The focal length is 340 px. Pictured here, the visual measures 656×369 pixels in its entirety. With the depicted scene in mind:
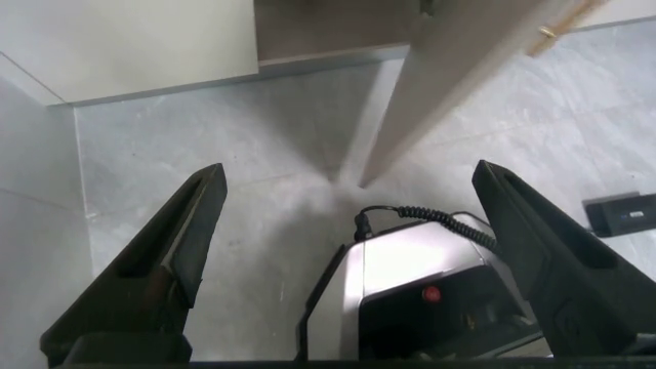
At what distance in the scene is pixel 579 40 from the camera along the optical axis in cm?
107.0

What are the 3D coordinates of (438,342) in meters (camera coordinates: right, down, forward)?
(0.193, 0.255, 0.552)

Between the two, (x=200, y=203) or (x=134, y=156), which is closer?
(x=200, y=203)

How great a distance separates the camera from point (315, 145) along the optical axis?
86.4 centimetres

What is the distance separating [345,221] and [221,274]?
1.030 ft

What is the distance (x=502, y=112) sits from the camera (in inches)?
37.93

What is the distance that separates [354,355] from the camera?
0.52 metres

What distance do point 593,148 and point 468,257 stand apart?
71.0 centimetres

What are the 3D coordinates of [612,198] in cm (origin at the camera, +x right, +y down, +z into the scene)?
(83.2, 2.5, 93.7)

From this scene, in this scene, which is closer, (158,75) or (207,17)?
(207,17)

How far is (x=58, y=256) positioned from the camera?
24.80 inches

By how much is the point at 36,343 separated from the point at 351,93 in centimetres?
82.9

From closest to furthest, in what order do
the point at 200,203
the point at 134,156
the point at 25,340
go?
the point at 200,203 → the point at 25,340 → the point at 134,156

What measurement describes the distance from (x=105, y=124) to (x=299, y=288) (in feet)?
1.98

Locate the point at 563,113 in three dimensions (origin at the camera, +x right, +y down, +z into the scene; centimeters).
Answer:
(72.6, -23.0, 98.8)

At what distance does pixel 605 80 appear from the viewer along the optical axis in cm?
103.9

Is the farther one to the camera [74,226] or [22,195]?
[74,226]

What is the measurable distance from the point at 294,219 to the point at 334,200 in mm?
111

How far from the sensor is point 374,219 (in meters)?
0.64

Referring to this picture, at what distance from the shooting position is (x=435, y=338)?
552mm

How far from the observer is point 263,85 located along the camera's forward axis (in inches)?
34.60

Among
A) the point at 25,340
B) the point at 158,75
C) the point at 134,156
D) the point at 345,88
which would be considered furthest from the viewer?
the point at 345,88

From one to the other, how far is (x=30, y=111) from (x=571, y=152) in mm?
1319
